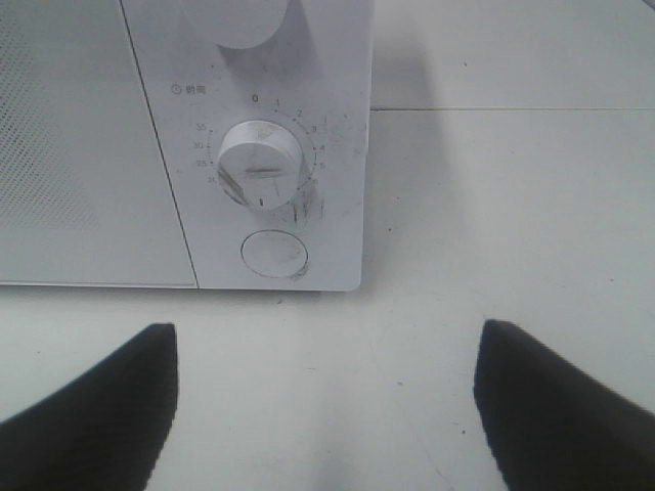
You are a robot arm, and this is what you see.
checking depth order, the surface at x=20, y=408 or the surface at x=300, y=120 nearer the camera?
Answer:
The surface at x=300, y=120.
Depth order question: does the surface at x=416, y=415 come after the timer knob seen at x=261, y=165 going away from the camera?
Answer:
Yes.
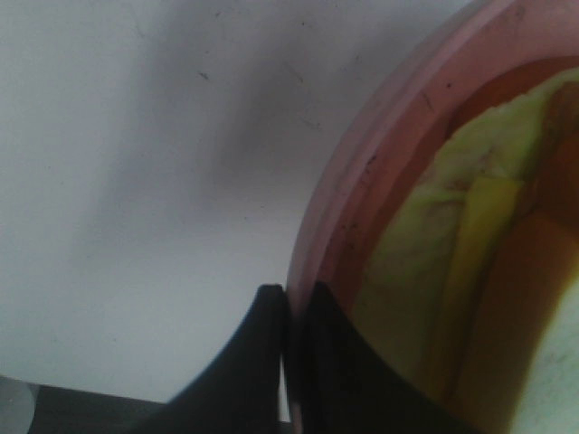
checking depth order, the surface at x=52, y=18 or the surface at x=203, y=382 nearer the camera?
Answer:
The surface at x=203, y=382.
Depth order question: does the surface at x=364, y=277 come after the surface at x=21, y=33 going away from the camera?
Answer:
No.
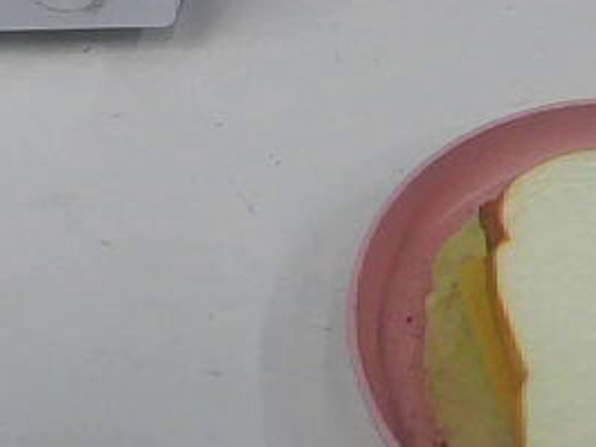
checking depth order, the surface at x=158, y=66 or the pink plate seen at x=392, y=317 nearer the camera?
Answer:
The pink plate seen at x=392, y=317.
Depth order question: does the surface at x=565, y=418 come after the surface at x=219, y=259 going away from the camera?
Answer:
No.
